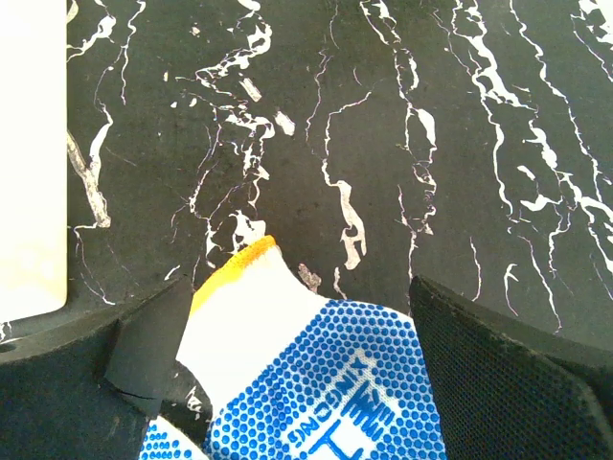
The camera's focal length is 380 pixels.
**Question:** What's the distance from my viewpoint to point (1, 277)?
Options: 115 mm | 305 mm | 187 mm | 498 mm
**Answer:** 187 mm

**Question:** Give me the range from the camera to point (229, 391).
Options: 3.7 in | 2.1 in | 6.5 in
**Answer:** 6.5 in

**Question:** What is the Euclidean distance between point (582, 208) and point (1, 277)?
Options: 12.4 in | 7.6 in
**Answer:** 12.4 in

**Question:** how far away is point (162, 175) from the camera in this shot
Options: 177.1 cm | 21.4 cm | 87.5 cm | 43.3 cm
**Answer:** 21.4 cm

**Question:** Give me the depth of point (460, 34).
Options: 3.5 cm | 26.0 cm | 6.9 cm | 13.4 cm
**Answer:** 26.0 cm

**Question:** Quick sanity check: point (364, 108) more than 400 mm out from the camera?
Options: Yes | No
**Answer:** No

